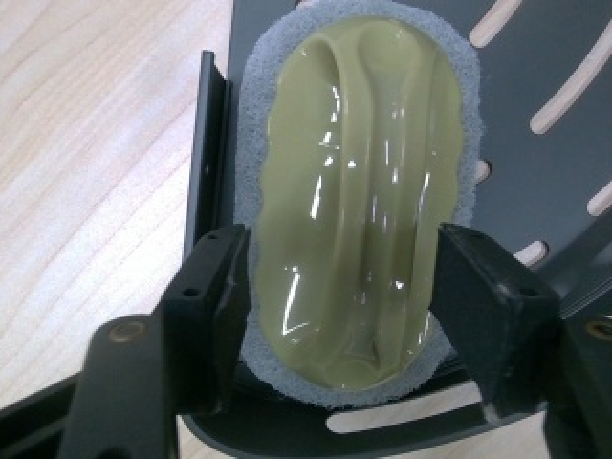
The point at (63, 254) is zero centimetres above the work surface.
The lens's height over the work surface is sixteen centimetres.
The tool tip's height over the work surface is five centimetres.
